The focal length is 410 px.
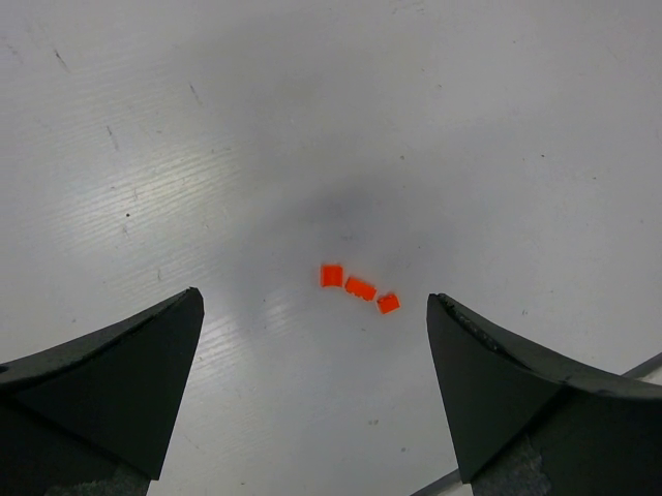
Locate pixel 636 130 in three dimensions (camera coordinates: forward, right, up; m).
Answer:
(0.363, 0.278, 0.109)

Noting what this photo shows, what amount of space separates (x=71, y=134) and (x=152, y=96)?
0.197 feet

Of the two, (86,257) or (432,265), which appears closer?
(86,257)

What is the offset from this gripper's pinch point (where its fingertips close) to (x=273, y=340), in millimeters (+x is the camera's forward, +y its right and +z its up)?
(171, -38, -53)

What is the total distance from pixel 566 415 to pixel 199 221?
274 mm

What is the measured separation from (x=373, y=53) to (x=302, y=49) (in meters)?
0.055

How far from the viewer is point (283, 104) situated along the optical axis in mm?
299

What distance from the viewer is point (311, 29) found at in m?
0.296

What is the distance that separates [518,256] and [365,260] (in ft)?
0.461

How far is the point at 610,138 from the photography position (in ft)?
1.177

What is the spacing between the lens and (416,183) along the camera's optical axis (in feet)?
1.074

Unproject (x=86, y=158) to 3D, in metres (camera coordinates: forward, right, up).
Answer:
(0.277, -0.168, 0.064)

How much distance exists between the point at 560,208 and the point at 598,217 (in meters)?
0.043

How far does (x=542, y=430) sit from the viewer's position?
2.75 inches

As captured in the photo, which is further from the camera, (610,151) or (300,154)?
(610,151)

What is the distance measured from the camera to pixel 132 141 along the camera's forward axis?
28.2 centimetres

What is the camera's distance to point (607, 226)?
370 mm

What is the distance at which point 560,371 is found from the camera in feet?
0.254

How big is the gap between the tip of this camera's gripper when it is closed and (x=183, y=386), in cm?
5.3

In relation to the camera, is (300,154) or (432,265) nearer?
(300,154)

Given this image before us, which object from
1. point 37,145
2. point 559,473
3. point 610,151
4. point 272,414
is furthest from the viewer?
point 610,151

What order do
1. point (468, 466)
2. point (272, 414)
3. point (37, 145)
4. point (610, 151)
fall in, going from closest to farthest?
point (468, 466) → point (37, 145) → point (272, 414) → point (610, 151)

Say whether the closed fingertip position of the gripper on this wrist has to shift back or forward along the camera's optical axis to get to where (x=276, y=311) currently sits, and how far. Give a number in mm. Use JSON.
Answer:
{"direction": "forward", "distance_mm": 168}

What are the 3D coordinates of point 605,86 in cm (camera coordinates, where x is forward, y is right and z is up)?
(35.1, 24.2, 14.4)

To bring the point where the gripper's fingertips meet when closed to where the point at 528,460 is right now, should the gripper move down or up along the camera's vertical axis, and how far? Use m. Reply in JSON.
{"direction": "down", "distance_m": 0.022}

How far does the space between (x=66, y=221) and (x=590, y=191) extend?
16.83 inches

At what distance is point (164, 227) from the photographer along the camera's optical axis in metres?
0.293
